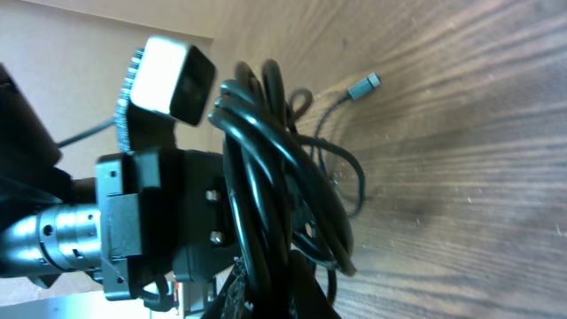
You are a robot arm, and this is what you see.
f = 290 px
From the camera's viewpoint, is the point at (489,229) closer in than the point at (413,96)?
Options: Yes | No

Yes

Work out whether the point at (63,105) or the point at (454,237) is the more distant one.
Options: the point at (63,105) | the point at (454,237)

the point at (63,105)

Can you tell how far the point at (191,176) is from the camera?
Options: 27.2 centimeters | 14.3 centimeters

14.3 centimeters

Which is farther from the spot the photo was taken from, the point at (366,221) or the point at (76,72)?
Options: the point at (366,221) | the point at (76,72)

the point at (76,72)

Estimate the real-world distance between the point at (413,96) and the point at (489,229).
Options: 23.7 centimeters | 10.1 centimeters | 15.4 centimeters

10.1 centimeters

